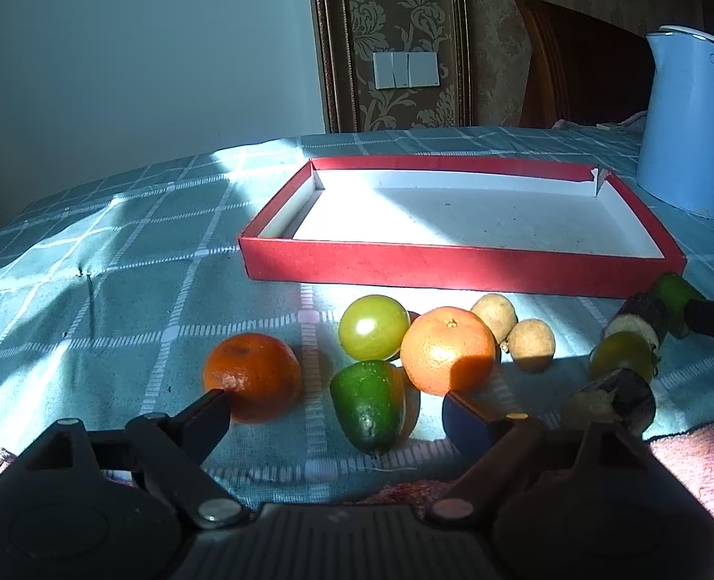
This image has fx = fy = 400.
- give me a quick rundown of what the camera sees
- A black gripper is reaching over a table with a blue-green checked cloth, with mixed fruit and vegetable-like items in front of it. Behind them is an empty red box with a white inside, and a light blue jug stands at the right. Sunlight falls in patches across the cloth, and there's a switch panel on the wall behind.
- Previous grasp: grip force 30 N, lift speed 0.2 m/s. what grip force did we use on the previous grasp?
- 30 N
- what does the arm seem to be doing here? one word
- Picking
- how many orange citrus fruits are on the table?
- There are two orange citrus fruits.
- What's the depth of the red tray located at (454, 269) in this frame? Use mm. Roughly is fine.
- ~242 millimeters
